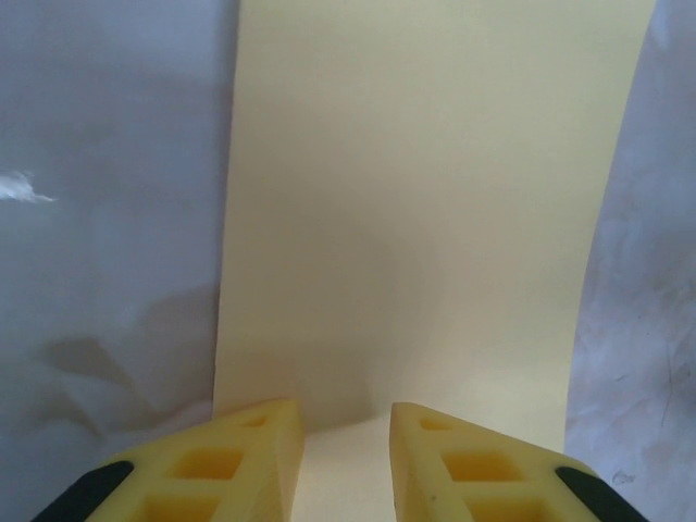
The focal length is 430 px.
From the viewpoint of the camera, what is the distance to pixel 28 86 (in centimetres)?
6.2

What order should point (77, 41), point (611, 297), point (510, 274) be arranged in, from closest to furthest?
point (77, 41), point (510, 274), point (611, 297)

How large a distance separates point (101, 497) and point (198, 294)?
0.113 feet

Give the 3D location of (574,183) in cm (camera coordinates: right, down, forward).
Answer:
(6.1, -2.1, 11.1)

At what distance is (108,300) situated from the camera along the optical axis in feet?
0.238

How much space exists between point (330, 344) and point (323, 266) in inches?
0.68

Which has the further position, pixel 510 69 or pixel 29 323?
pixel 510 69

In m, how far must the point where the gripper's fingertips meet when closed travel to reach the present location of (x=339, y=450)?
0.010

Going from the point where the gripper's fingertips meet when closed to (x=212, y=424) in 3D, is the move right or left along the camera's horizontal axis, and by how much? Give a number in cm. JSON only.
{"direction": "left", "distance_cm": 2.4}

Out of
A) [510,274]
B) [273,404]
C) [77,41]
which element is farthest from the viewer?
[510,274]

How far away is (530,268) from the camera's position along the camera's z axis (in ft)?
0.364

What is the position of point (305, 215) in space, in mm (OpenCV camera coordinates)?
(-7, -9, 83)

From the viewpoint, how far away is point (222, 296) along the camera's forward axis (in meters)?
0.080

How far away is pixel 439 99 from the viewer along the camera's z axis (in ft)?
0.292

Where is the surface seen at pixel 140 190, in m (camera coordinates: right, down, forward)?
(-0.033, -0.012, 0.071)

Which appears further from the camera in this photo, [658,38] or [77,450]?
[658,38]

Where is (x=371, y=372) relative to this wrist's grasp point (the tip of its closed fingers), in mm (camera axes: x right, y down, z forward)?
(6, -10, 4)

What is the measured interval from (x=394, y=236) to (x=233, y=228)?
0.034 m

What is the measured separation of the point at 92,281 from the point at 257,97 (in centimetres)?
4.2

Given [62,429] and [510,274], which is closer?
[62,429]

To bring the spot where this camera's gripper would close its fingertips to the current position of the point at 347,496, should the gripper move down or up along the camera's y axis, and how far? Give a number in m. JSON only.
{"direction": "down", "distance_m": 0.022}

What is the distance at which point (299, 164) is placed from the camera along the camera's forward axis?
0.080 m

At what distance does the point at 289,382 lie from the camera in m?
0.090

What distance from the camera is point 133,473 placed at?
6.1 cm

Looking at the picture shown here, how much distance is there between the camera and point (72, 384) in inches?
2.88

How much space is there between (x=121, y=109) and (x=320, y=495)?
0.090 m

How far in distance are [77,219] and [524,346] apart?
10.9 cm
